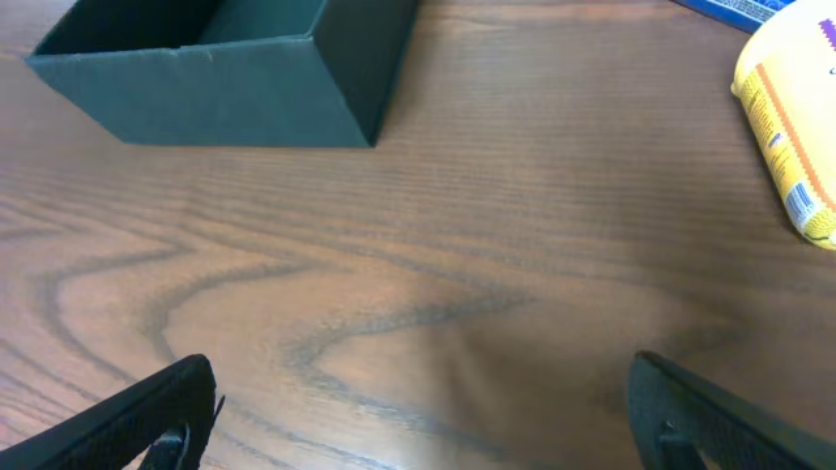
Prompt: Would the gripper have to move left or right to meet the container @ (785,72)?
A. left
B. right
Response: B

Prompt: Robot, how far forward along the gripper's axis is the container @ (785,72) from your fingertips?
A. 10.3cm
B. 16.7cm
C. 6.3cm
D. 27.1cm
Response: A

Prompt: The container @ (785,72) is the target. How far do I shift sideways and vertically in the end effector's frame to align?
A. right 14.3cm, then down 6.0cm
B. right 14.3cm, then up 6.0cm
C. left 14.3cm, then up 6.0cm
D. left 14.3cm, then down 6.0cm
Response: B

